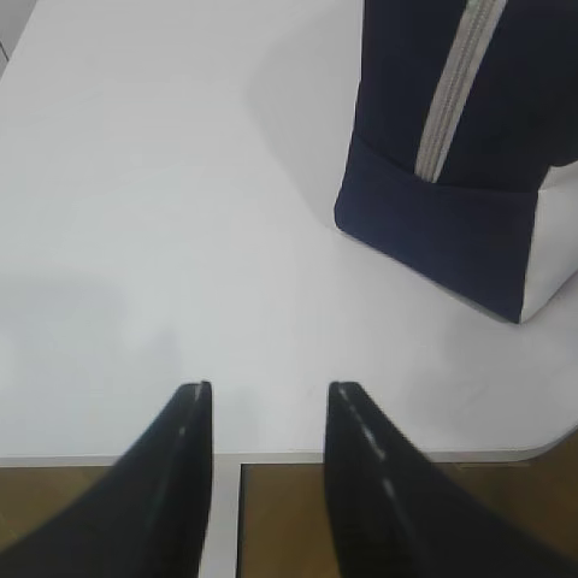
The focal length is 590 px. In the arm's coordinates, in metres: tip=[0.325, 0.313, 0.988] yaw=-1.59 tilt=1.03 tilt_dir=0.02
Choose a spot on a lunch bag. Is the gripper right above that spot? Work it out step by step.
Lunch bag: at (476, 119)
Where the gripper would land: below the image
Gap right in the image ~ 0.082 m
Gap up in the image ~ 0.152 m
Image right, in the arm's axes = (cos(yaw), sin(yaw)) = (cos(-1.59), sin(-1.59)) = (-0.019, -1.000)
Image up, in the arm's axes = (-sin(yaw), cos(yaw)) = (1.000, -0.019)
Move = gap right * image right + gap up * image up = 0.082 * (-0.019, -1.000) + 0.152 * (1.000, -0.019) = (0.150, -0.085) m
New position = tip + move = (0.325, 0.313) + (0.150, -0.085) = (0.475, 0.228) m
Length of the move = sqrt(0.150**2 + (-0.085)**2) = 0.172 m
Lined up (within 0.02 m)? 0.172 >= 0.02, so no
